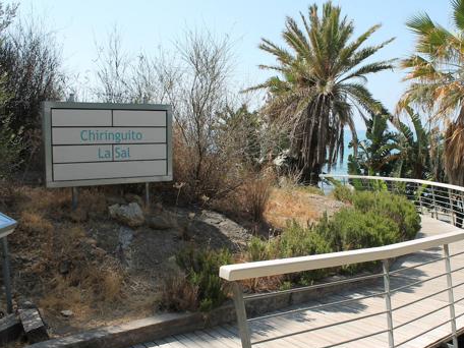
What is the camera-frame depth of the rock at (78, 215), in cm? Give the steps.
Edges: (69, 215), (88, 215)
Physical size parallel to the image plane ~ 25.5 cm
Size in pixels = 88 - 69 = 19 px
Focal length ~ 520 px
Depth = focal length * physical size / size in pixels = 520 * 25.5 / 19 = 697.9 cm
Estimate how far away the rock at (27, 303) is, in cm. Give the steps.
Edges: (18, 305), (36, 304)
Physical size parallel to the image plane ~ 17.8 cm
Size in pixels = sqrt((36 - 18)**2 + (305 - 304)**2) = 18 px
Depth = focal length * physical size / size in pixels = 520 * 17.8 / 18 = 514.2 cm
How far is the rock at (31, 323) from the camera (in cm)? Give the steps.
Edges: (29, 308), (38, 342)
Physical size parallel to the image plane ~ 31.0 cm
Size in pixels = sqrt((38 - 29)**2 + (342 - 308)**2) = 35 px
Depth = focal length * physical size / size in pixels = 520 * 31.0 / 35 = 460.6 cm
